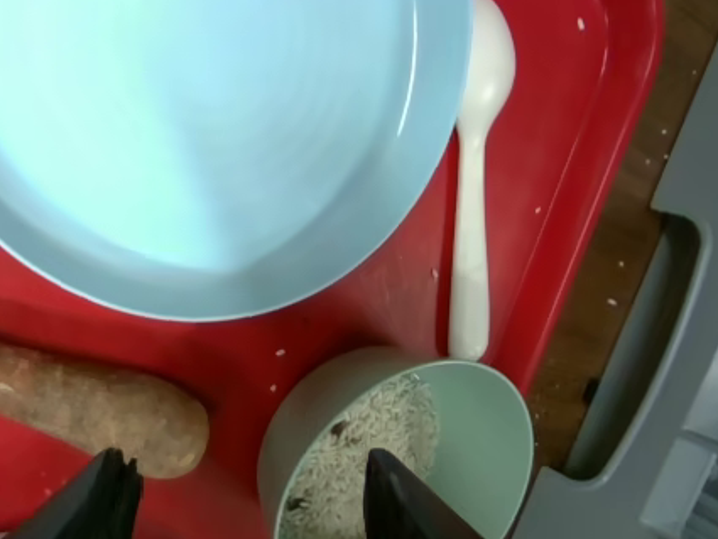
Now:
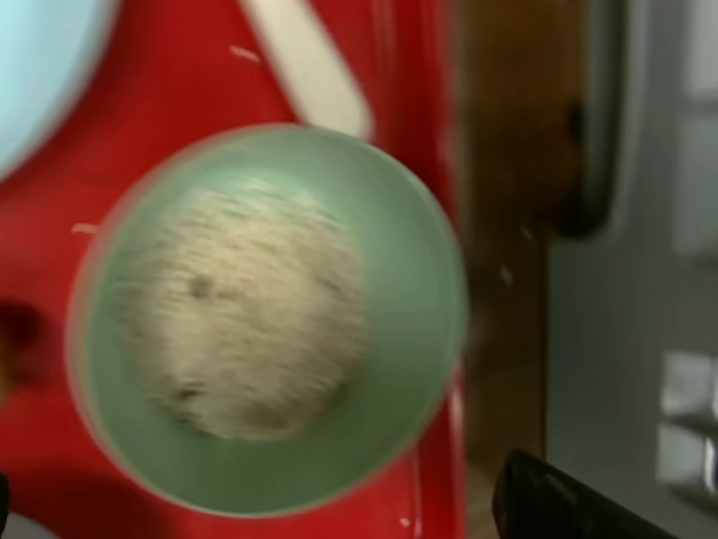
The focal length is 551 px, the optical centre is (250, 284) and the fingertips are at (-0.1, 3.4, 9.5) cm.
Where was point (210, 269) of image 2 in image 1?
[351, 417]
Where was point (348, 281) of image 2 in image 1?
[423, 453]
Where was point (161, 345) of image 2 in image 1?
[297, 461]
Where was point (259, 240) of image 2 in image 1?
[389, 408]
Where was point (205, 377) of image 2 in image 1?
[312, 497]
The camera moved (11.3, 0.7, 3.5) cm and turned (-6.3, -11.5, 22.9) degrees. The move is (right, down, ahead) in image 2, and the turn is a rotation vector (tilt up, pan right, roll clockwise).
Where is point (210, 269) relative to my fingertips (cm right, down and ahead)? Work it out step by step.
Match in image 1: (351, 417)
Lens distortion: small
Without the rotation = (351, 417) rotated by (6.3, 11.5, -22.9) degrees = (501, 288)
Parallax in x = 501 - 210 = 291 px
Pixels from centre = 501 - 250 = 251 px
Depth = (focal length * move right - pixels from centre * move ahead) / parallax = (551 * 11.3 - 251 * 3.5) / 291 = (6226.3 - 878.5) / 291 = 5347.8 / 291 = 18.4 cm
Right of the camera = (x - centre x) * depth / focal length = (210 - 250) * 18.4 / 551 = -1.3 cm
Down from the camera = (y - centre y) * depth / focal length = (269 - 284) * 18.4 / 551 = -0.5 cm
From the fingertips = (right, down, depth) - fingertips = (-1.3, -0.5, 18.4) - (-0.1, 3.4, 9.5) = (-1.2, -3.9, 8.9) cm
Would closing now pinch that exact spot? no
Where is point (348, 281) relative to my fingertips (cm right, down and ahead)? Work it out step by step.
Match in image 1: (423, 453)
Lens distortion: small
Without the rotation = (423, 453) rotated by (6.3, 11.5, -22.9) degrees = (593, 294)
Parallax in x = 593 - 348 = 245 px
Pixels from centre = 593 - 250 = 343 px
Depth = (focal length * move right - pixels from centre * move ahead) / parallax = (551 * 11.3 - 343 * 3.5) / 245 = (6226.3 - 1200.5) / 245 = 5025.8 / 245 = 20.5 cm
Right of the camera = (x - centre x) * depth / focal length = (348 - 250) * 20.5 / 551 = 3.6 cm
Down from the camera = (y - centre y) * depth / focal length = (281 - 284) * 20.5 / 551 = -0.1 cm
From the fingertips = (right, down, depth) - fingertips = (3.6, -0.1, 20.5) - (-0.1, 3.4, 9.5) = (3.7, -3.5, 11.0) cm
Would closing now pinch that exact spot? no
